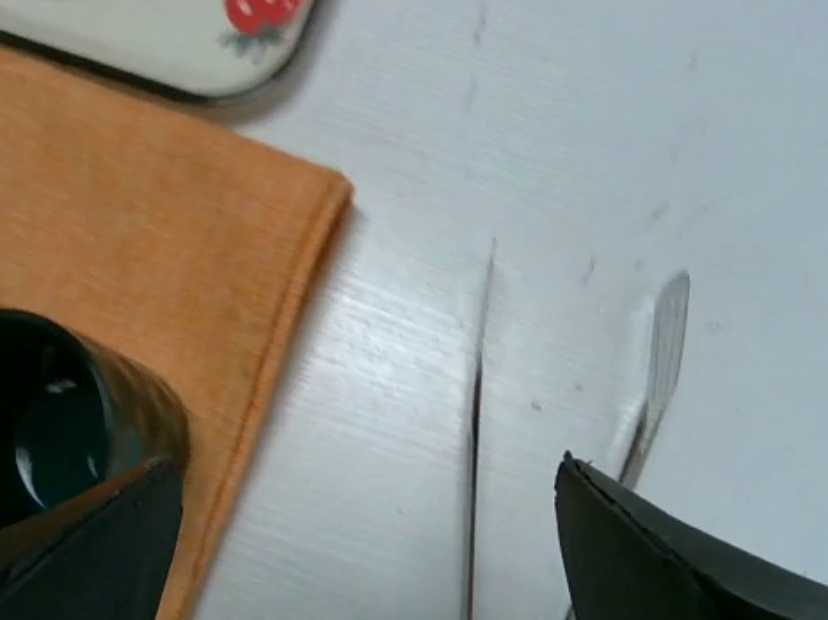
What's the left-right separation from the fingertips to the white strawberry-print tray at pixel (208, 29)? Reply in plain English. The lateral move that lines the hand up with the white strawberry-print tray is 0.087 m left.
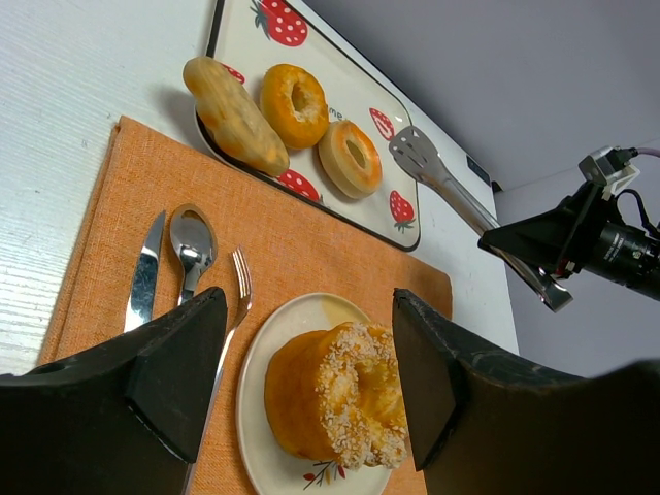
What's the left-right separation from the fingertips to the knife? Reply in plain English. The lateral move that lines the hand up with the knife is 0.124 m left.
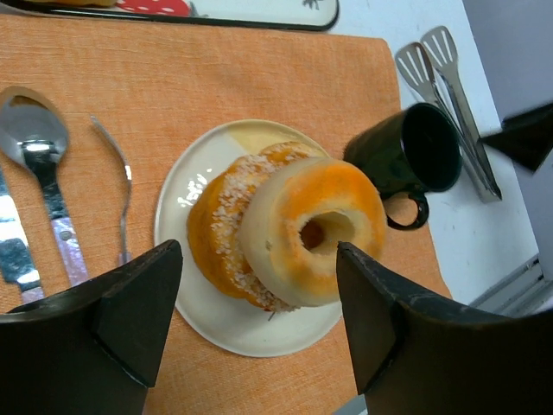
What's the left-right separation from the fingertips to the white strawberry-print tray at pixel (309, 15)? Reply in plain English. The lateral move that lines the hand up with the white strawberry-print tray is 0.049 m right.
